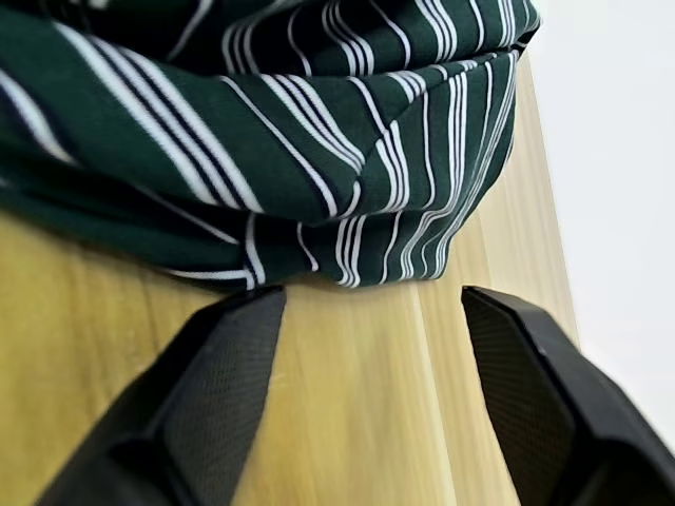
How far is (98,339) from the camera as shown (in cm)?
8.2

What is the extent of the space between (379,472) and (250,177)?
137mm

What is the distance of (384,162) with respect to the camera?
10.5cm

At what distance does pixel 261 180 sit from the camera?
78mm

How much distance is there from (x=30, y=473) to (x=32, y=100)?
0.281 feet

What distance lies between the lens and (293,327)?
120mm

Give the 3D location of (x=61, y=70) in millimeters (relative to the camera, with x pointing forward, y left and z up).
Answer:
(67, 59, 43)

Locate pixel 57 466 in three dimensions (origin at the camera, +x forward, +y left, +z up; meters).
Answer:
(0.078, 0.070, -0.048)

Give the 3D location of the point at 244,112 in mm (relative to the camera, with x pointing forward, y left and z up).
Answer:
(76, 23, 38)

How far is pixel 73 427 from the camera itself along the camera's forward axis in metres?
0.080

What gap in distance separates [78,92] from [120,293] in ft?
0.155

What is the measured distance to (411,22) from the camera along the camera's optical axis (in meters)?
0.107

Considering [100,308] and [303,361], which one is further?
[303,361]

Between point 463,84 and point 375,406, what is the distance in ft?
0.469

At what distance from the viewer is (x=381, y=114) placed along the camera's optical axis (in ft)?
0.335

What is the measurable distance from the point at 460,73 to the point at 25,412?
0.175 m

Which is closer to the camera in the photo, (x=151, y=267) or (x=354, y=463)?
(x=151, y=267)

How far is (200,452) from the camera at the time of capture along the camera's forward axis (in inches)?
2.36

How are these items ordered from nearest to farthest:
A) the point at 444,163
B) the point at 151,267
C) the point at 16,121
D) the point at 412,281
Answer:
the point at 16,121
the point at 151,267
the point at 444,163
the point at 412,281

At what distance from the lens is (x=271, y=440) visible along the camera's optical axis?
0.108 m

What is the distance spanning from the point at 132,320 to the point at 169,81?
0.196 feet

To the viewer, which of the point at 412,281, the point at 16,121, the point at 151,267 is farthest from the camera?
the point at 412,281

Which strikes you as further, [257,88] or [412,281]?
[412,281]
